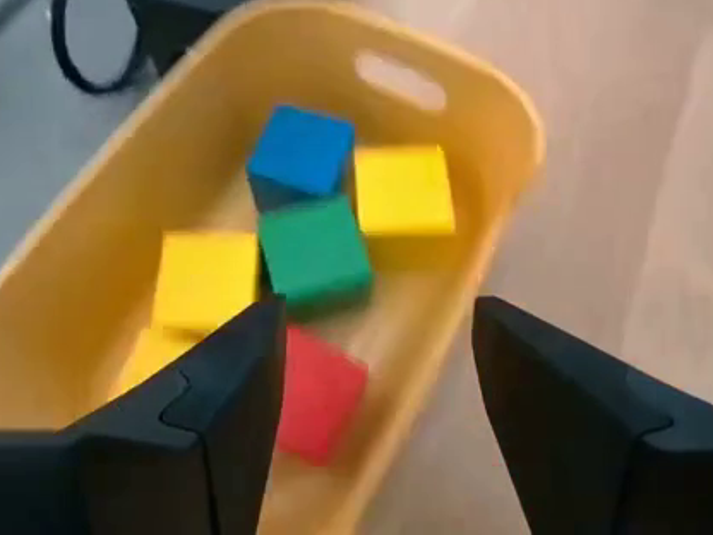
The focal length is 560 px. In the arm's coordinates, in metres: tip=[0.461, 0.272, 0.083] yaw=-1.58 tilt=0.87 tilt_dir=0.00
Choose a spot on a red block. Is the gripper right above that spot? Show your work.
Red block: pixel (319, 398)
Spot straight below the gripper: (373, 384)
Error right in the image ~ -0.014 m
Error up in the image ~ -0.004 m
Image right, in the arm's axes = (cos(yaw), sin(yaw)) = (cos(-1.58), sin(-1.58)) = (-0.009, -1.000)
Image up, in the arm's axes = (-sin(yaw), cos(yaw)) = (1.000, -0.009)
Move = error right * image right + error up * image up = -0.014 * (-0.009, -1.000) + (-0.004) * (1.000, -0.009) = (-0.004, 0.014) m
Goal = tip + move = (0.461, 0.272) + (-0.004, 0.014) = (0.457, 0.286) m
Length of the move = sqrt((-0.004)**2 + 0.014**2) = 0.015 m
Lined up (within 0.02 m)? 0.015 < 0.02, so yes
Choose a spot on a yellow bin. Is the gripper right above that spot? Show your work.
Yellow bin: pixel (79, 244)
Spot straight below the gripper: (373, 384)
Error right in the image ~ -0.077 m
Error up in the image ~ 0.031 m
Image right, in the arm's axes = (cos(yaw), sin(yaw)) = (cos(-1.58), sin(-1.58)) = (-0.009, -1.000)
Image up, in the arm's axes = (-sin(yaw), cos(yaw)) = (1.000, -0.009)
Move = error right * image right + error up * image up = -0.077 * (-0.009, -1.000) + 0.031 * (1.000, -0.009) = (0.032, 0.077) m
Goal = tip + move = (0.461, 0.272) + (0.032, 0.077) = (0.493, 0.349) m
Length of the move = sqrt(0.032**2 + 0.077**2) = 0.083 m
Lined up (within 0.02 m)? 0.083 >= 0.02, so no
